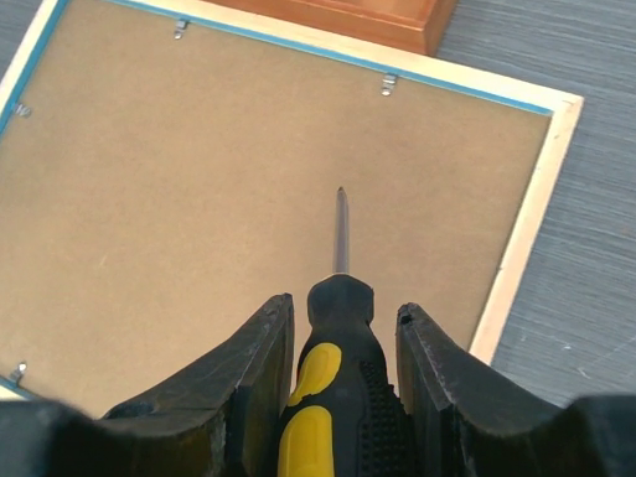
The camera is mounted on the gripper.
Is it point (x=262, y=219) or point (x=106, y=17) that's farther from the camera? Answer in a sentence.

Of point (x=262, y=219) and point (x=106, y=17), the camera is farther from point (x=106, y=17).

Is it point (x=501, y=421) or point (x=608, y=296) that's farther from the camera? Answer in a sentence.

Of point (x=501, y=421) and point (x=608, y=296), the camera is farther from point (x=608, y=296).

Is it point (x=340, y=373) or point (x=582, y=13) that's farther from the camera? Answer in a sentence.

Of point (x=340, y=373) and point (x=582, y=13), the camera is farther from point (x=582, y=13).

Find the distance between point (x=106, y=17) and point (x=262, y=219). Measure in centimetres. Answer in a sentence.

As the crow flies, point (x=106, y=17) to point (x=262, y=219) is 23.0 cm.

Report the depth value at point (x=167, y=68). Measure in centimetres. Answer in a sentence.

The z-distance from the camera to point (x=167, y=68) is 42.8 cm.

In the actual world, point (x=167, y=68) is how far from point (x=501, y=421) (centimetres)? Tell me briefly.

Straight-line distance, point (x=167, y=68) to point (x=501, y=421): 41.8 cm.

